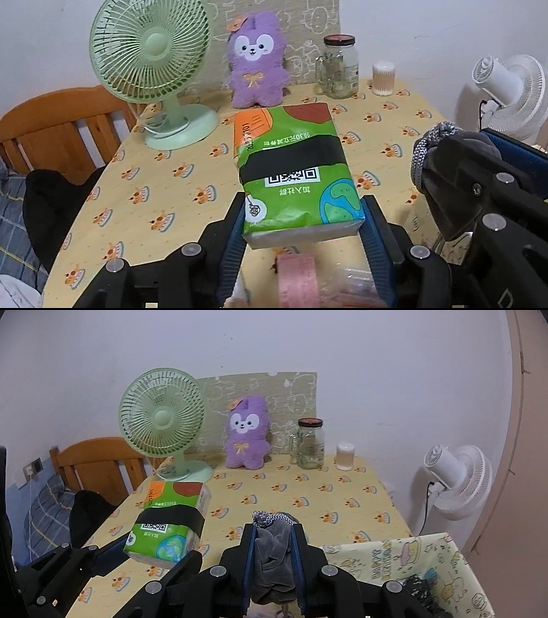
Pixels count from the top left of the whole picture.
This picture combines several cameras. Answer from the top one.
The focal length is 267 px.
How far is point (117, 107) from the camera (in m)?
0.627
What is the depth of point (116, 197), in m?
0.358
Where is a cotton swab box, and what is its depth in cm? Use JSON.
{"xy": [384, 78], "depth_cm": 60.9}
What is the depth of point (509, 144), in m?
0.097
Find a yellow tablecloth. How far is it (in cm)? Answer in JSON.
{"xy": [162, 174], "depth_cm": 41.1}
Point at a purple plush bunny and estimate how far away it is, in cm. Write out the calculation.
Position in the image: (257, 61)
Edges: (229, 62), (284, 57)
Size in pixels = √((284 − 229)² + (62 − 57)²) = 55 px
Actual size ≈ 12.7 cm
Depth = focal length × actual size ÷ size in pixels = 267 × 12.7 ÷ 55 = 61.7 cm
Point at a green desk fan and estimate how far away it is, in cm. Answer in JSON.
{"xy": [153, 57], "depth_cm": 35.5}
